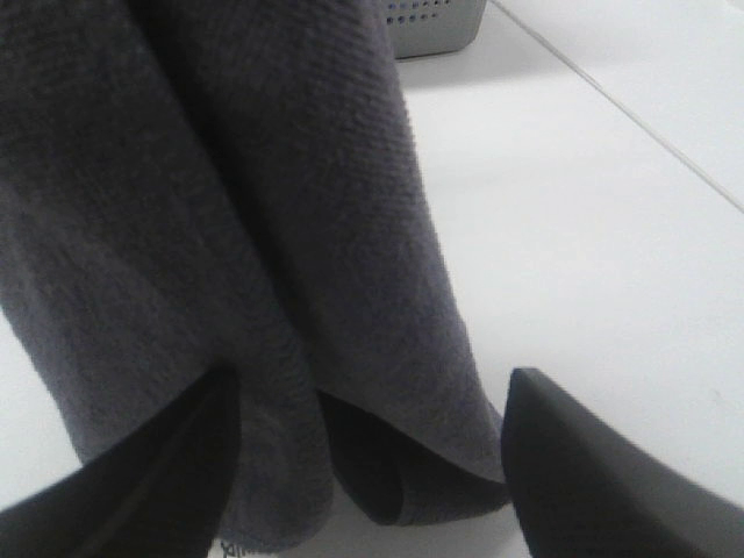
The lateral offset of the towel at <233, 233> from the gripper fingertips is 1 inch left.
